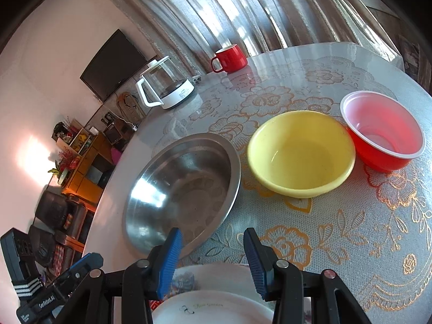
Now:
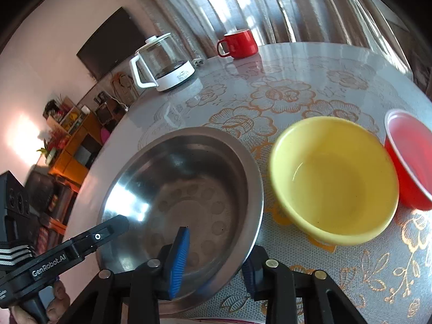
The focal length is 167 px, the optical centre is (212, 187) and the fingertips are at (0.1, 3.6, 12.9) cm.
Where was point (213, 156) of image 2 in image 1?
[211, 154]
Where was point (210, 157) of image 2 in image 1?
[209, 155]
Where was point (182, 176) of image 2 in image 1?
[189, 173]
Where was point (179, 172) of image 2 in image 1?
[187, 169]
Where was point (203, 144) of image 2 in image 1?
[202, 145]
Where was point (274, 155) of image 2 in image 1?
[251, 147]
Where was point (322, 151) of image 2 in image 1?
[294, 139]
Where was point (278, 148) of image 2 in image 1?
[254, 141]
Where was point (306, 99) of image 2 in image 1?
[286, 101]
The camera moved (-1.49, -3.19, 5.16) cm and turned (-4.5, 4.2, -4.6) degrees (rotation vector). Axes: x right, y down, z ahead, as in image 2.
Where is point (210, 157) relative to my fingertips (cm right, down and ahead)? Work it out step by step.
In image 1: (209, 155)
Lens distortion: small
Corrected for the turn = (209, 155) rotated by (4.5, -4.2, 4.6) degrees = (200, 140)
Parallax in y = 140 - 157 = -17 px
Pixels from centre = 140 - 187 = -47 px
Depth = (focal length * move down - pixels from centre * move ahead) / parallax = (167 * (-3.19) - (-47) * 5.16) / (-17) = (-532.73 - (-242.52)) / (-17) = -290.21 / (-17) = 17.1 cm
Right of the camera = (x - centre x) * depth / focal length = (210 - 212) * 17.1 / 167 = -0.2 cm
Down from the camera = (y - centre y) * depth / focal length = (157 - 187) * 17.1 / 167 = -3.1 cm
From the fingertips = (right, down, depth) - fingertips = (-0.2, -3.1, 17.1) - (0.1, 3.6, 12.9) = (-0.3, -6.7, 4.2) cm
Between the fingers? no
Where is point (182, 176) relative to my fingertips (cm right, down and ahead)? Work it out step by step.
In image 1: (189, 173)
Lens distortion: small
Corrected for the turn = (189, 173) rotated by (4.5, -4.2, 4.6) degrees = (178, 157)
Parallax in y = 157 - 176 = -19 px
Pixels from centre = 157 - 187 = -30 px
Depth = (focal length * move down - pixels from centre * move ahead) / parallax = (167 * (-3.19) - (-30) * 5.16) / (-19) = (-532.73 - (-154.8)) / (-19) = -377.93 / (-19) = 19.9 cm
Right of the camera = (x - centre x) * depth / focal length = (182 - 212) * 19.9 / 167 = -3.6 cm
Down from the camera = (y - centre y) * depth / focal length = (176 - 187) * 19.9 / 167 = -1.3 cm
From the fingertips = (right, down, depth) - fingertips = (-3.6, -1.3, 19.9) - (0.1, 3.6, 12.9) = (-3.7, -4.9, 7.0) cm
Between the fingers? no
